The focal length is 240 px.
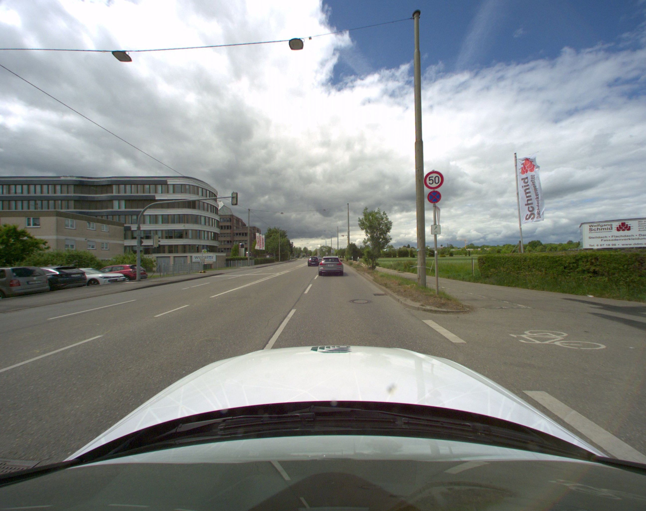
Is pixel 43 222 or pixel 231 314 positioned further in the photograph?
pixel 43 222

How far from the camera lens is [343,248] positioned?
69240 mm

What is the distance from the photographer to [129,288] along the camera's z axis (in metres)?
14.2

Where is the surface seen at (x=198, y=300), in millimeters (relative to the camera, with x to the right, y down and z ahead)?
(-4781, 1676, 8924)

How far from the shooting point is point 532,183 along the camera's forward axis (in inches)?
555

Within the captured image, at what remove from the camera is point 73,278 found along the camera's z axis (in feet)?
45.6

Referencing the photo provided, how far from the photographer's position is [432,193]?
756cm

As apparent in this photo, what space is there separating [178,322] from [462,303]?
337 inches

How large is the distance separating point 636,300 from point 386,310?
369 inches

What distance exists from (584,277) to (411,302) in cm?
892

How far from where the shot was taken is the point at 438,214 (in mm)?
8011

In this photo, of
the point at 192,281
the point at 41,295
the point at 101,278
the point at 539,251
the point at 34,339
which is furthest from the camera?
the point at 192,281

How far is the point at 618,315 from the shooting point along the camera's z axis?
21.2ft

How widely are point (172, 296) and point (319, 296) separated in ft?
21.7

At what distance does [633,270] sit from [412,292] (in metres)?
8.26

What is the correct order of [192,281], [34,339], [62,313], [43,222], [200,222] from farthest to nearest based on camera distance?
[200,222] → [43,222] → [192,281] → [62,313] → [34,339]

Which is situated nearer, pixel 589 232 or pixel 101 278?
pixel 589 232

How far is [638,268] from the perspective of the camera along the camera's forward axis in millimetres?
8633

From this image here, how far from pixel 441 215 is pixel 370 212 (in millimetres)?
12349

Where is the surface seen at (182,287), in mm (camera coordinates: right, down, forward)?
(-8513, 1948, 14166)

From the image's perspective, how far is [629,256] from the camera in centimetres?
881

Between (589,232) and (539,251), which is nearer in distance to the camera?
(589,232)

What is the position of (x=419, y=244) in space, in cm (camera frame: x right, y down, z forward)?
(344, -36, 905)
